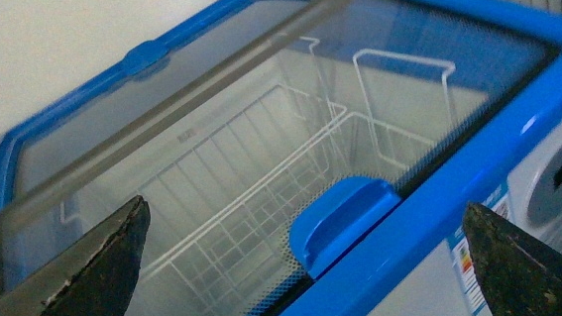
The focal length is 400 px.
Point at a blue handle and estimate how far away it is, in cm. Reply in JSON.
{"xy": [344, 218], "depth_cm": 25.2}
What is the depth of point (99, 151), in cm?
43.6
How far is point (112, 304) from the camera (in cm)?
8.2
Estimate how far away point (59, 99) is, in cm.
62.9
